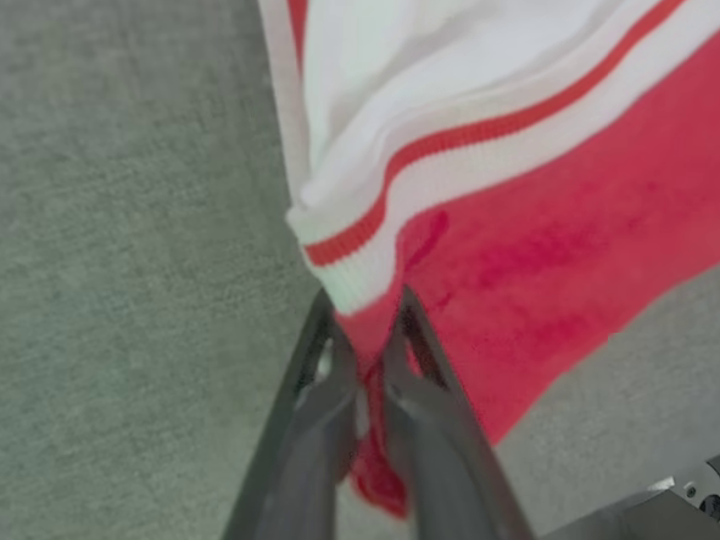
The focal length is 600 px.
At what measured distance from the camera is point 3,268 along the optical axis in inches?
4.15

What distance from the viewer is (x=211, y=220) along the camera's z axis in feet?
0.365

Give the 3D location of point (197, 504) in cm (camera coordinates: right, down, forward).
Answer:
(-3.5, 5.0, 13.4)

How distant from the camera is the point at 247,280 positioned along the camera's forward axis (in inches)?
4.67

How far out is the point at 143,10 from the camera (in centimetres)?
9.6

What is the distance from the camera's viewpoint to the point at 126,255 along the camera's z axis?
0.109 m

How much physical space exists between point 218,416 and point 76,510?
0.034 metres

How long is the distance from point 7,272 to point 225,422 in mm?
51

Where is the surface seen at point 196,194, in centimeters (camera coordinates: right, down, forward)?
(-3.0, -1.4, 10.8)

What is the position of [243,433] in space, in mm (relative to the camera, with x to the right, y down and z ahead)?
(-24, 34, 130)

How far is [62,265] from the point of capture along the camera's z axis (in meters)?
0.107

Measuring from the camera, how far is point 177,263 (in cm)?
11.2

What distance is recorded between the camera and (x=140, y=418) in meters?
0.122

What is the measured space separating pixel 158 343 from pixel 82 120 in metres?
0.044

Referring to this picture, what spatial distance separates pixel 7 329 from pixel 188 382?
3.4 centimetres

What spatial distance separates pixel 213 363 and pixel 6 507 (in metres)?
0.050

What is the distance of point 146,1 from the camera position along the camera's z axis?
9.5 centimetres
